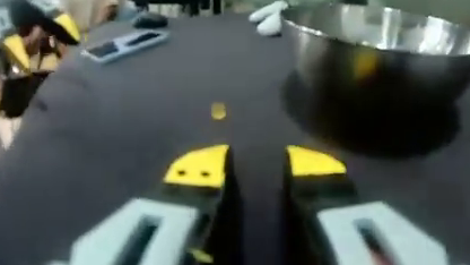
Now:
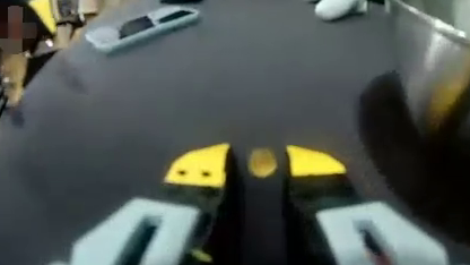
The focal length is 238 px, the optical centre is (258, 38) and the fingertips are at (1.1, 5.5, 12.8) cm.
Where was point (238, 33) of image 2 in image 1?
[199, 49]
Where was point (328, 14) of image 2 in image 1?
[266, 31]
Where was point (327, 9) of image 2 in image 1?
[265, 28]
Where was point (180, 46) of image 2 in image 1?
[154, 62]
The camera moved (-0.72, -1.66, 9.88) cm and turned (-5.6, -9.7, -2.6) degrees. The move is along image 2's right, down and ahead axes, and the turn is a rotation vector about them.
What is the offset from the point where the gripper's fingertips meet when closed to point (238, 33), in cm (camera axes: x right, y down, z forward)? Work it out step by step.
In image 1: (199, 49)
Lens distortion: small
Without the rotation = (199, 49) rotated by (5.6, 9.7, 2.6) degrees = (241, 24)
Shift in y = 24 − 33 = -9 px, too small to triangulate
Estimated depth ≈ 30.2 cm
Right of the camera = (x − centre x) × depth ÷ focal length = (238 − 258) × 30.2 ÷ 238 = -2.5 cm
Down from the camera = (y − centre y) × depth ÷ focal length = (33 − 38) × 30.2 ÷ 238 = -0.6 cm
Offset = (right, down, depth) − fingertips = (-2.5, -0.6, 30.2) − (1.1, 5.5, 12.8) = (-3.6, -6.1, 17.4) cm
Would the fingertips close on that exact spot? no
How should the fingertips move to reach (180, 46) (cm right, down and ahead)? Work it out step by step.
In image 1: (154, 62)
Lens distortion: too large to triangulate
Estimated depth ≈ 26.1 cm
Right of the camera ≈ -8.9 cm
Down from the camera ≈ 1.0 cm
Offset = (right, down, depth) − fingertips = (-8.9, 1.0, 26.1) − (1.1, 5.5, 12.8) = (-10.0, -4.5, 13.3) cm
Would the fingertips close on that exact spot? no
